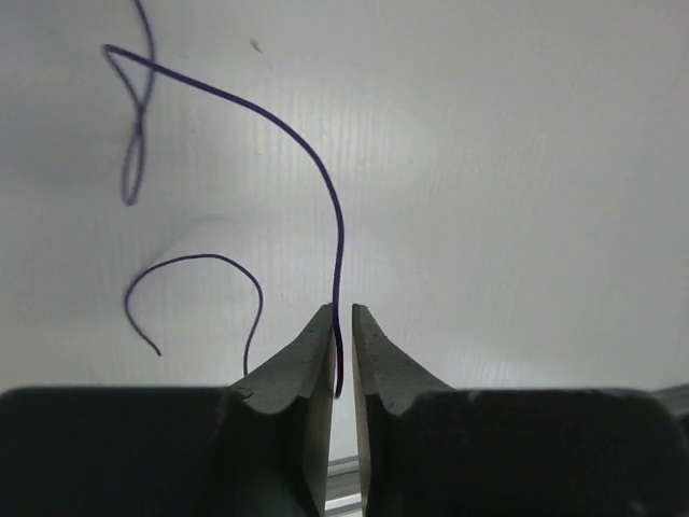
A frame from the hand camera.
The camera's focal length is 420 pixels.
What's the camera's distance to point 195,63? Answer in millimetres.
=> 197
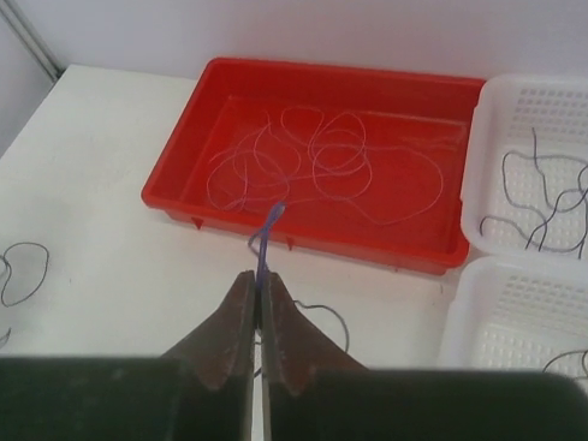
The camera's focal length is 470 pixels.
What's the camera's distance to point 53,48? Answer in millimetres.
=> 938
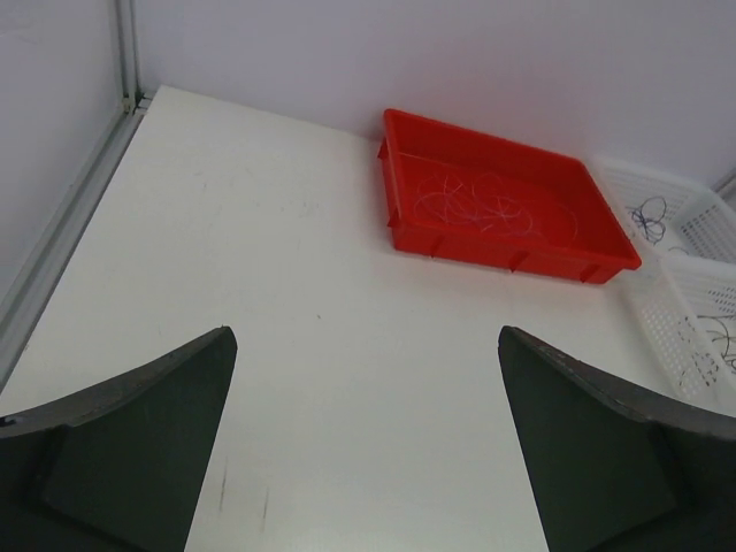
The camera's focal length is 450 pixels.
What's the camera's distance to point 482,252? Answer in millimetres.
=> 686
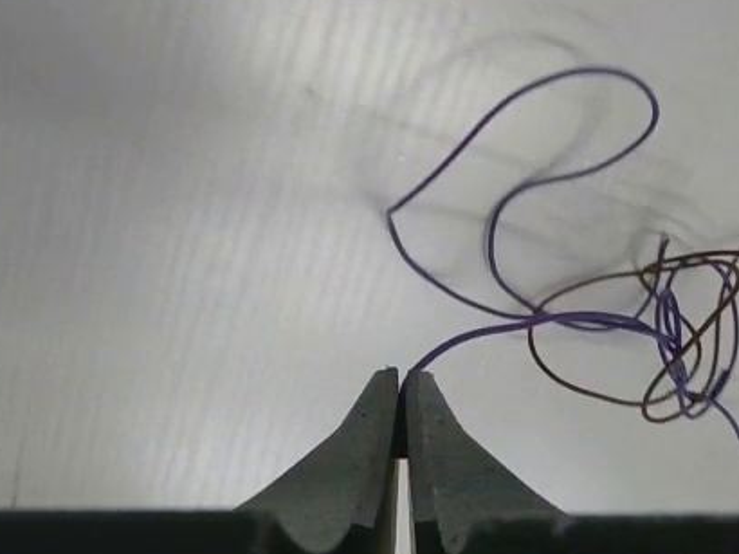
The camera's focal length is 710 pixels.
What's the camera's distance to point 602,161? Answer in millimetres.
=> 233
